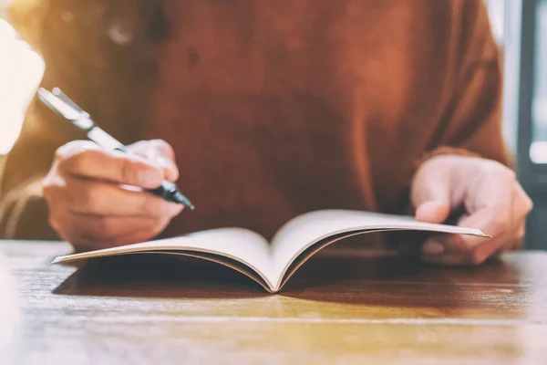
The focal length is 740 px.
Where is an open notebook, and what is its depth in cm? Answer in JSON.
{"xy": [282, 246], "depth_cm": 49.0}
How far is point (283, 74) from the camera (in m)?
0.691
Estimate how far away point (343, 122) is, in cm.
69.8
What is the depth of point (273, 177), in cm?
69.7
